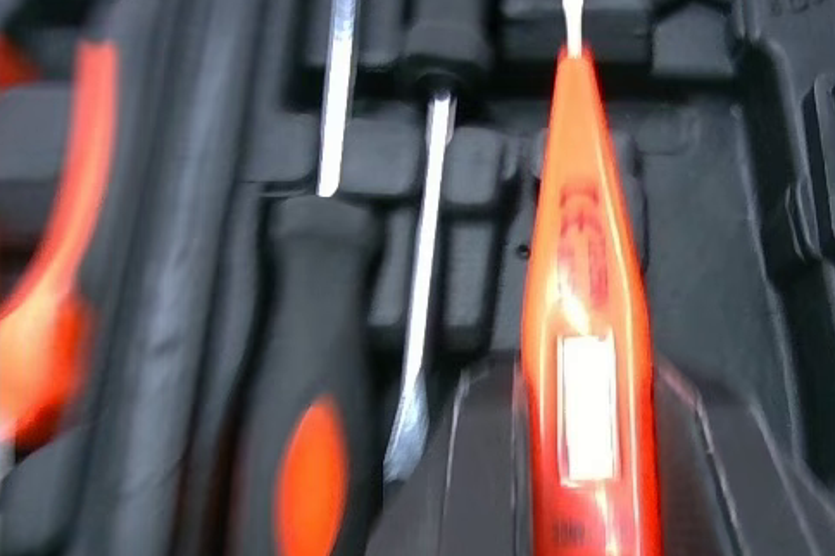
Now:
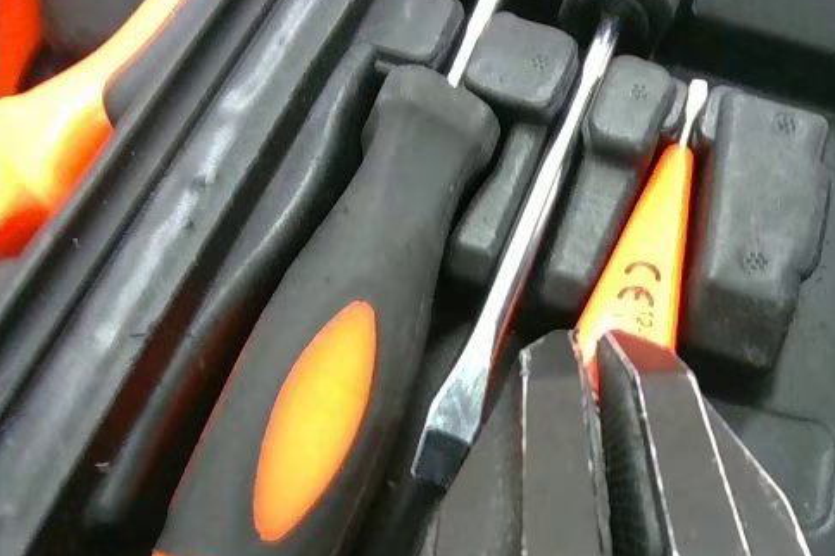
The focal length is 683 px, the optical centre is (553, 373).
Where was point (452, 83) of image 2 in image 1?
[328, 197]
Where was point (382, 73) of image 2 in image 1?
[270, 203]
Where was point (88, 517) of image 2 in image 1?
out of view
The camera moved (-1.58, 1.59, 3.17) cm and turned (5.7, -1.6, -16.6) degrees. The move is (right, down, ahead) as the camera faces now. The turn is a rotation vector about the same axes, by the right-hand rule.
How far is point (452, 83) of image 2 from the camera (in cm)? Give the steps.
Same point in image 1: (328, 197)
Lens distortion: small
Without the rotation = (328, 197) rotated by (-5.7, 1.6, 16.6) degrees = (402, 216)
Shift in y = 216 - 83 = 133 px
Pixels from centre = 216 - 373 = -157 px
Depth = (focal length * move down - pixels from centre * move ahead) / shift = (683 * 1.59 - (-157) * 3.17) / 133 = (1085.97 - (-497.69)) / 133 = 1583.66 / 133 = 11.9 cm
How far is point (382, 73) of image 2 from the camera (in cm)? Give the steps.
Same point in image 1: (270, 203)
Lens distortion: small
Without the rotation = (270, 203) rotated by (-5.7, 1.6, 16.6) degrees = (347, 206)
Shift in y = 206 - 73 = 133 px
Pixels from centre = 206 - 373 = -167 px
Depth = (focal length * move down - pixels from centre * move ahead) / shift = (683 * 1.59 - (-167) * 3.17) / 133 = (1085.97 - (-529.39)) / 133 = 1615.36 / 133 = 12.1 cm
